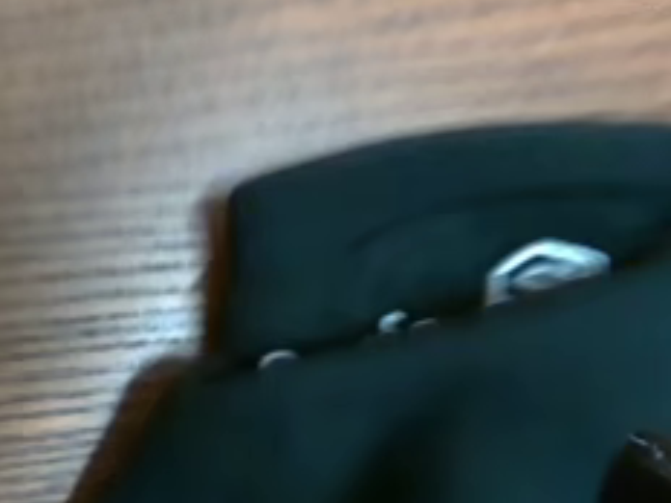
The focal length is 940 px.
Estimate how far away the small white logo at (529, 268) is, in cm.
17.0
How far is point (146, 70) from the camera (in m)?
0.165
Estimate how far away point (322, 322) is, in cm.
15.8
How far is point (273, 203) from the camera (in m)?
0.160
